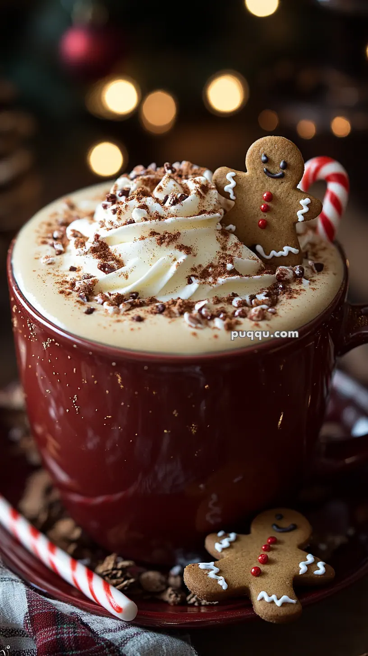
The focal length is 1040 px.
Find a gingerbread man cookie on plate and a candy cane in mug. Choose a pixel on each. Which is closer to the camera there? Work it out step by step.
Gingerbread man cookie on plate: pixel (260, 565), depth ≈ 31.5 cm
Candy cane in mug: pixel (331, 193), depth ≈ 35.1 cm
Depths: 31.5 < 35.1
Closer: gingerbread man cookie on plate
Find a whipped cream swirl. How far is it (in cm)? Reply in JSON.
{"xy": [164, 238], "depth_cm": 31.9}
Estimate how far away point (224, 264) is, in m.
0.32
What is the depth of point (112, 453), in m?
0.32
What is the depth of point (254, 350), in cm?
29.6
